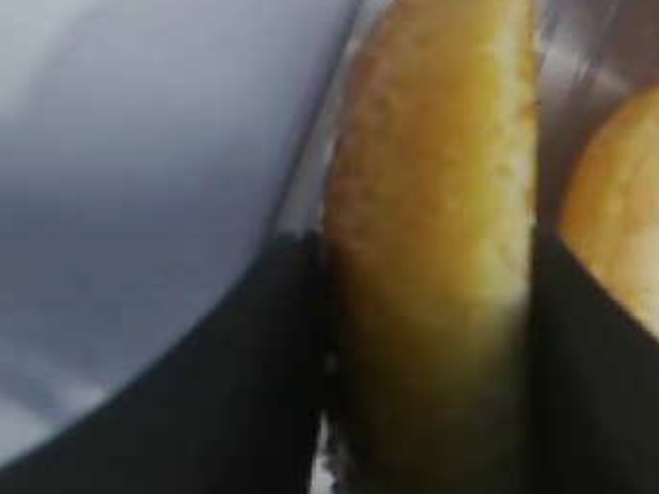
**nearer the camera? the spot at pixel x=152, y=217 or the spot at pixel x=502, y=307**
spot at pixel x=502, y=307

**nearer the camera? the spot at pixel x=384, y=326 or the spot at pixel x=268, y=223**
spot at pixel x=384, y=326

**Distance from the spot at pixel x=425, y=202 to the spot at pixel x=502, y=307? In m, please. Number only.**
0.013

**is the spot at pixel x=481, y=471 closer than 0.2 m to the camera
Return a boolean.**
true

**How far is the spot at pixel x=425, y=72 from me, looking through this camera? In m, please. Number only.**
0.104

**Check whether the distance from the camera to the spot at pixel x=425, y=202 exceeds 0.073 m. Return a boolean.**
true

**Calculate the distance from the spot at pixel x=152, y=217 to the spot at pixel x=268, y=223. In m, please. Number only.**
0.023

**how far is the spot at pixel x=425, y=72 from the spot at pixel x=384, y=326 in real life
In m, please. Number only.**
0.028

